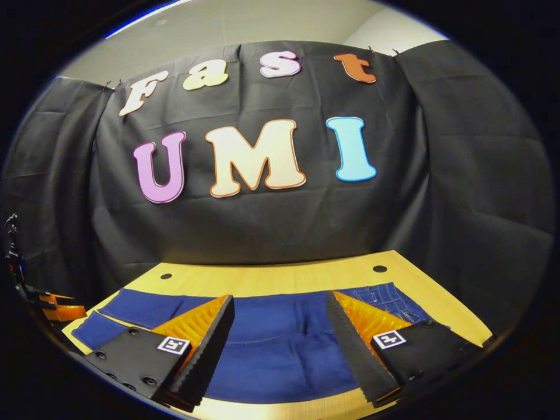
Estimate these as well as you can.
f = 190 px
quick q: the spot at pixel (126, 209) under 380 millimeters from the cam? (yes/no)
No.
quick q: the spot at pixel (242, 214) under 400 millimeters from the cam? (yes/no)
No.
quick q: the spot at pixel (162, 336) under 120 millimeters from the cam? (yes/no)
Yes.
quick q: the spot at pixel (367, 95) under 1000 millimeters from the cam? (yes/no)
Yes.
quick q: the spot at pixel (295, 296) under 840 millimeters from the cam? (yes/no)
Yes.
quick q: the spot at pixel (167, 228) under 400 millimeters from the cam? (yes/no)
No.
